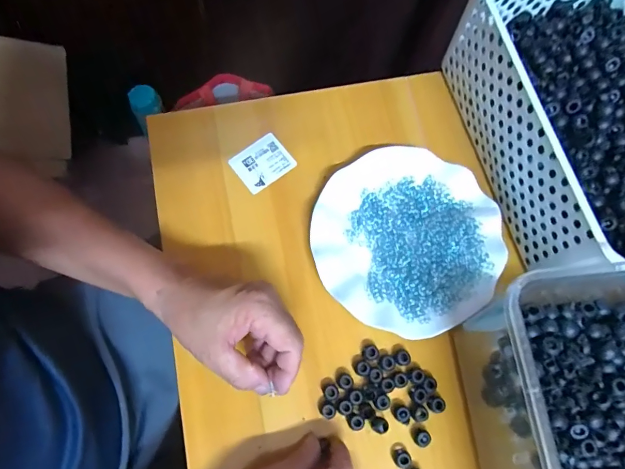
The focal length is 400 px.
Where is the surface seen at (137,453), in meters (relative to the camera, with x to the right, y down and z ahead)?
(-0.192, 0.241, 0.398)

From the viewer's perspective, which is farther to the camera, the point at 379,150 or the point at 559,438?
the point at 379,150

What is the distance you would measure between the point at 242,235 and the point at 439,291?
7.90 inches

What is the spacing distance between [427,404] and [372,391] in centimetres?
5.1

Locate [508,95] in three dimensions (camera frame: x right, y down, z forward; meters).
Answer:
(0.168, -0.119, 0.386)

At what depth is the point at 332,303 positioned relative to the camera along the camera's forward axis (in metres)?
0.40

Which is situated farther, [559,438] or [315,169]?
[315,169]

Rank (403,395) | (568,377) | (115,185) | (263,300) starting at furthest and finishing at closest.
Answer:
(115,185) > (403,395) > (568,377) > (263,300)

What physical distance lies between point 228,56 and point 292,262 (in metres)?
0.61

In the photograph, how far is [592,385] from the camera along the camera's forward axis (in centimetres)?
34.0

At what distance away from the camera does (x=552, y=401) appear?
32.2cm

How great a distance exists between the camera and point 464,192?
1.417 feet

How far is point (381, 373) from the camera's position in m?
0.38

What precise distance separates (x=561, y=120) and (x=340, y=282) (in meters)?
0.26

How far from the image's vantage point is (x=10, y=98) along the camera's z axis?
2.084 ft

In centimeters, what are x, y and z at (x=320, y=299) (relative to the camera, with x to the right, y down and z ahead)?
(0.6, 6.7, 40.6)

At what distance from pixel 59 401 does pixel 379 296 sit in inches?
11.67

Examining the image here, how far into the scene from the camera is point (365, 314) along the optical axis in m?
0.38

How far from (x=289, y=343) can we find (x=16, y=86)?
65.4 cm

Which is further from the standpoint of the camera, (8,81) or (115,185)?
(115,185)

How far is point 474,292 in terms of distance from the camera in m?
0.39

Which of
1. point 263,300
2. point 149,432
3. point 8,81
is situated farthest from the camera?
point 8,81

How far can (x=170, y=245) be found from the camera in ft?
1.31
